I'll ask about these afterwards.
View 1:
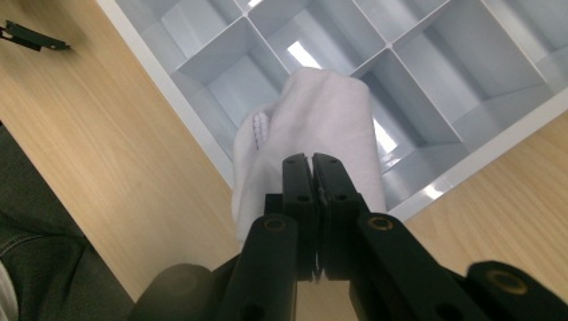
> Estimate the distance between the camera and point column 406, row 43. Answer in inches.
8.7
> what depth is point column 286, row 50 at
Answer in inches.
9.2
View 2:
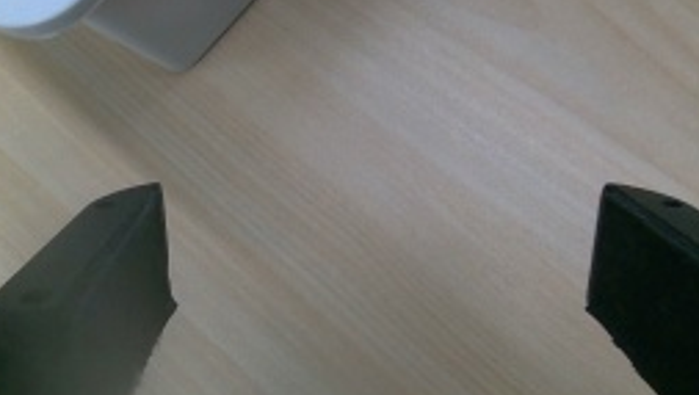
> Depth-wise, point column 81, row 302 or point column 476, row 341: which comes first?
point column 81, row 302
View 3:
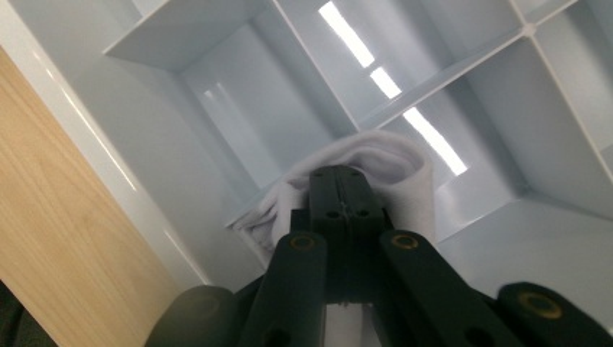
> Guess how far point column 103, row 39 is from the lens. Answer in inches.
4.3
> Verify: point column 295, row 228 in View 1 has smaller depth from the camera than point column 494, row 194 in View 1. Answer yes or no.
Yes
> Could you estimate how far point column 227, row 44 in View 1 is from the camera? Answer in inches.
7.9
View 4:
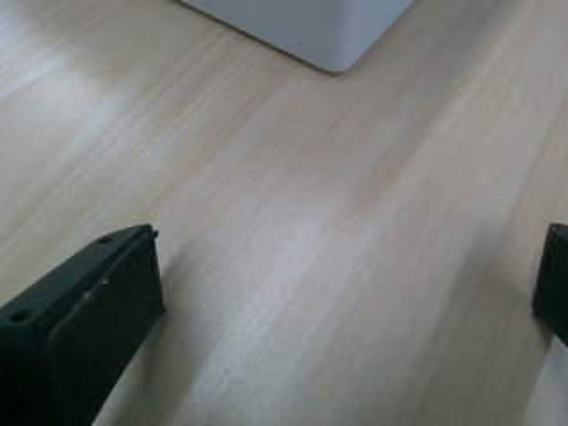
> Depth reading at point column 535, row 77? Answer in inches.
5.0
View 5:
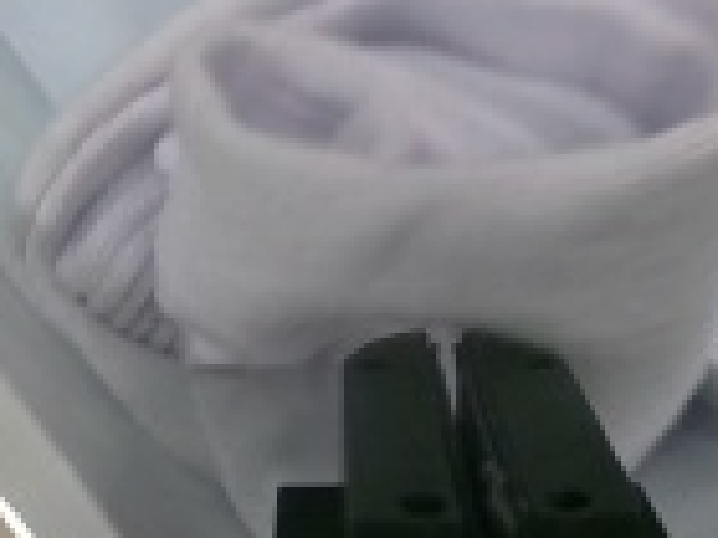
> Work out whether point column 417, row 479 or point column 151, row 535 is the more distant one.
point column 151, row 535
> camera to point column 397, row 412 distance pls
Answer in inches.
3.6
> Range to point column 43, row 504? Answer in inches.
4.1
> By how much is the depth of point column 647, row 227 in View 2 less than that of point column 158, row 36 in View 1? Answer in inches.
4.5
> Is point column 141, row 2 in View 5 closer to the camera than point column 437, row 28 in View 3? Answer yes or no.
No
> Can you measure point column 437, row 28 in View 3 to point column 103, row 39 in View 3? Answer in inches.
5.4
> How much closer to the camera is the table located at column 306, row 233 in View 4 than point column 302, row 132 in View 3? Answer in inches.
2.1
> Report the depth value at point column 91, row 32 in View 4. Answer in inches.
5.7
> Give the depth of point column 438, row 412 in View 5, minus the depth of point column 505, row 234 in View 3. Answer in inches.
-1.8
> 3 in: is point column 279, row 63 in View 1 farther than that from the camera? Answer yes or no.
Yes
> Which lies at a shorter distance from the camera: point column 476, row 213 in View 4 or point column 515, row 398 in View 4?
point column 515, row 398 in View 4
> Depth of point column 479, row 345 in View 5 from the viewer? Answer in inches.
4.2
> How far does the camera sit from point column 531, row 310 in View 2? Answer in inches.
6.8
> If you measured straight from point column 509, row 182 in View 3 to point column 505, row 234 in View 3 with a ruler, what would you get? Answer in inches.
1.2
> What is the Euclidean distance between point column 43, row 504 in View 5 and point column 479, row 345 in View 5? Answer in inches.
1.7
